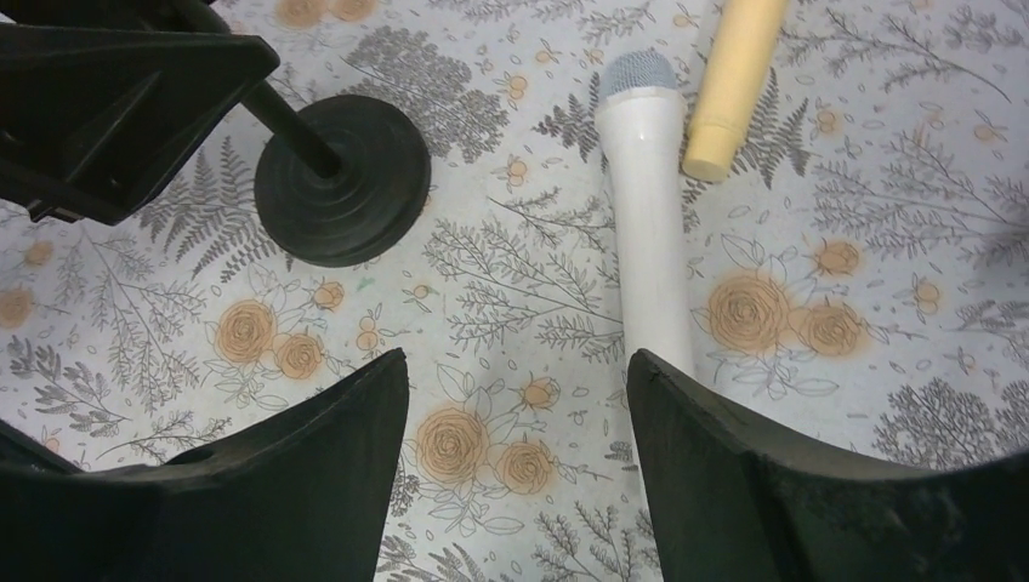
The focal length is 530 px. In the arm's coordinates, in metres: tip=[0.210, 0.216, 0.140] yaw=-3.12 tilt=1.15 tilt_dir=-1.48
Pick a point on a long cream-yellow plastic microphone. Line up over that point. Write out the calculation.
Long cream-yellow plastic microphone: at (720, 102)
Going straight down, the gripper lands at: (563, 399)
Error right in the image ≈ 0.090 m
Error up in the image ≈ 0.150 m
Image right, in the arm's axes = (cos(yaw), sin(yaw)) = (cos(-3.12), sin(-3.12)) = (-1.000, -0.022)
Image up, in the arm's axes = (-sin(yaw), cos(yaw)) = (0.022, -1.000)
Move = error right · image right + error up · image up = 0.090 · (-1.000, -0.022) + 0.150 · (0.022, -1.000) = (-0.087, -0.152) m
Target = tip + move = (0.210, 0.216) + (-0.087, -0.152) = (0.123, 0.064) m
Distance to move = √((-0.087)² + (-0.152)²) = 0.175 m
Lined up before moving (within 0.02 m)? 0.175 ≥ 0.02, so no
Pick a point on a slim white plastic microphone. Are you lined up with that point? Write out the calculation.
Slim white plastic microphone: at (641, 112)
Going straight down, the gripper lands at: (563, 399)
Error right in the image ≈ 0.048 m
Error up in the image ≈ 0.137 m
Image right, in the arm's axes = (cos(yaw), sin(yaw)) = (cos(-3.12), sin(-3.12)) = (-1.000, -0.022)
Image up, in the arm's axes = (-sin(yaw), cos(yaw)) = (0.022, -1.000)
Move = error right · image right + error up · image up = 0.048 · (-1.000, -0.022) + 0.137 · (0.022, -1.000) = (-0.045, -0.138) m
Target = tip + move = (0.210, 0.216) + (-0.045, -0.138) = (0.165, 0.078) m
Distance to move = √((-0.045)² + (-0.138)²) = 0.145 m
Lined up (within 0.02 m)? 0.145 ≥ 0.02, so no
